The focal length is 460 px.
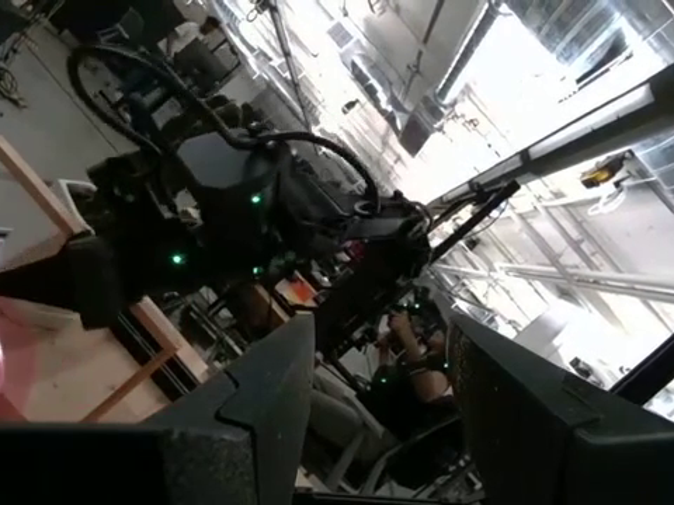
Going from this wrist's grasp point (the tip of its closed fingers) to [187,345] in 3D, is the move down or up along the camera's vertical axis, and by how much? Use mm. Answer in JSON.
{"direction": "down", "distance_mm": 148}

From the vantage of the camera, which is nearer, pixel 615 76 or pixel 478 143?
pixel 615 76

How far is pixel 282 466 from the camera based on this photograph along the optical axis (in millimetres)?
72

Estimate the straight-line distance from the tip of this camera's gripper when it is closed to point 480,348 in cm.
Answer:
2.9

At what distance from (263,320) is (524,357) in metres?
1.757

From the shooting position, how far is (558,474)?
0.061m

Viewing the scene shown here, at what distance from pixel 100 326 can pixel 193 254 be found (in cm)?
8.7

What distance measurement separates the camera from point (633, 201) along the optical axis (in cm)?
347.6

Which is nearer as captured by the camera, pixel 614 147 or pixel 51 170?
pixel 614 147

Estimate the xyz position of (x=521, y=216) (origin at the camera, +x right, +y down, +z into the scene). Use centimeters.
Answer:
(206.3, -39.9, 502.8)

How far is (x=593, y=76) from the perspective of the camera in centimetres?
237.4

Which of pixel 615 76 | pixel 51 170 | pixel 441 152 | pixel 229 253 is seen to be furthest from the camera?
pixel 441 152

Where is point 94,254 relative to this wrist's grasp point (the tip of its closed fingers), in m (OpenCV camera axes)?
(-0.166, -0.019, 0.182)

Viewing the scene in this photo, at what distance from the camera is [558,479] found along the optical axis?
0.061 metres

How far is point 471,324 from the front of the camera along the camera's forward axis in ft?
0.315

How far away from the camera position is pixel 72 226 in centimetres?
40.7

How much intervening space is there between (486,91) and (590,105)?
1570mm

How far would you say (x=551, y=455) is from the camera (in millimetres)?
62

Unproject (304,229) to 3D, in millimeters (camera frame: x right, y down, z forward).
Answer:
(-28, -19, 384)

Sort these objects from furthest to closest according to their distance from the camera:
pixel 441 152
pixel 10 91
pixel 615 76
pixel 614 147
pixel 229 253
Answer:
1. pixel 441 152
2. pixel 10 91
3. pixel 615 76
4. pixel 614 147
5. pixel 229 253

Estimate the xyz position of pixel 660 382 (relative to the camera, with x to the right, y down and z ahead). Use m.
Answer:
(0.465, 0.187, 0.636)

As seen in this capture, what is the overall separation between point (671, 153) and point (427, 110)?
3.000 meters

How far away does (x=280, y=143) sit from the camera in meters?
0.351

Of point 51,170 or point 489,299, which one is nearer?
point 51,170

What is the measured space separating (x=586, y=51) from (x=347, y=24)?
363.9 centimetres

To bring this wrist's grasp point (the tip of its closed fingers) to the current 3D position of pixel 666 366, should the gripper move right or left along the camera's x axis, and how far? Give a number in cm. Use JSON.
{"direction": "right", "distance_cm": 46.2}

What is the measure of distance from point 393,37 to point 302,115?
1.377m
